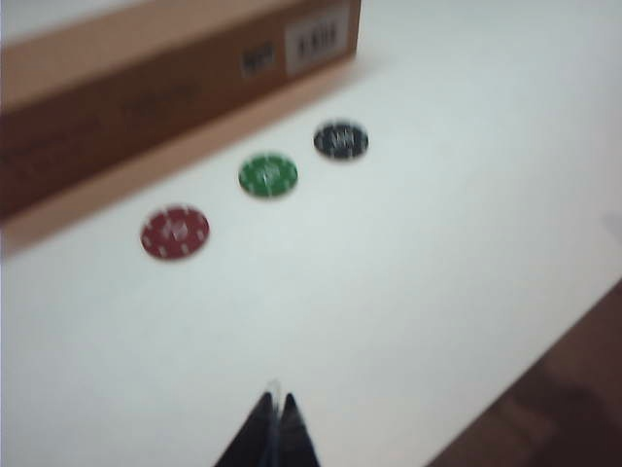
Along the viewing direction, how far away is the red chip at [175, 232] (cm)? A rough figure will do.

26 cm

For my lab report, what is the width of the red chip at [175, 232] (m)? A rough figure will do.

0.04 m

